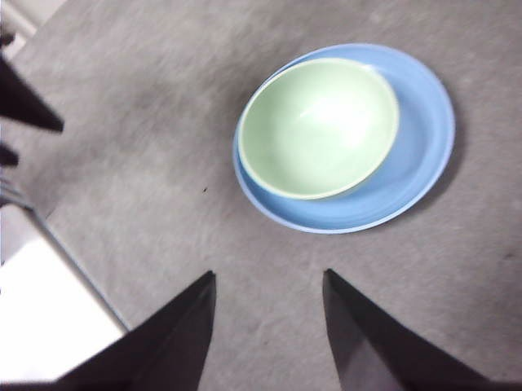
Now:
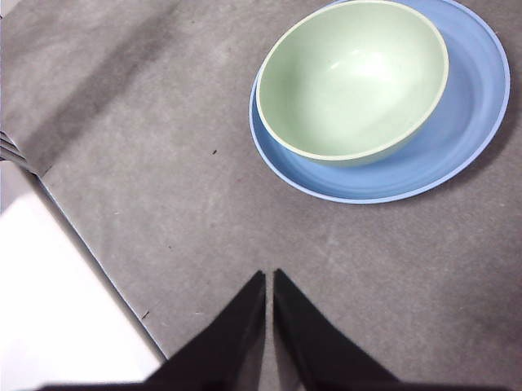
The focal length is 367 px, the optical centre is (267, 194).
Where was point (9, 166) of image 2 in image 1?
[13, 211]
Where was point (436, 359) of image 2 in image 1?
hidden
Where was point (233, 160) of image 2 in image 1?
[222, 196]
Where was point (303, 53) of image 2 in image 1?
[279, 102]
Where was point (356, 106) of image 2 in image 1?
[328, 145]
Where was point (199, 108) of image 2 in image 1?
[189, 151]
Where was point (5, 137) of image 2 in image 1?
[6, 182]
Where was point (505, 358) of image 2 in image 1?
[465, 361]
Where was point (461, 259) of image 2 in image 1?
[423, 276]
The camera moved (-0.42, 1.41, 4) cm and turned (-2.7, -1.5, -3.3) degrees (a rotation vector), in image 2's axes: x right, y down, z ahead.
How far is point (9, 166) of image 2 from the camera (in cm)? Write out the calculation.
Same point in image 1: (13, 211)
Lens distortion: small
Without the rotation = (13, 211) rotated by (2.7, 1.5, 3.3) degrees = (27, 179)
Shift in x = 27 - 9 = 18 px
Pixels from centre = 27 - 267 = -240 px
Depth = (focal length · move right - pixels from centre · move ahead) / shift = (367 · (-0.42) - (-240) · 4) / 18 = (-154.14 - (-960)) / 18 = 805.86 / 18 = 44.8 cm
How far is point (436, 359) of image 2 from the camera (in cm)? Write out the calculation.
Same point in image 1: hidden, so can't triangulate
Estimated depth ≈ 23.6 cm
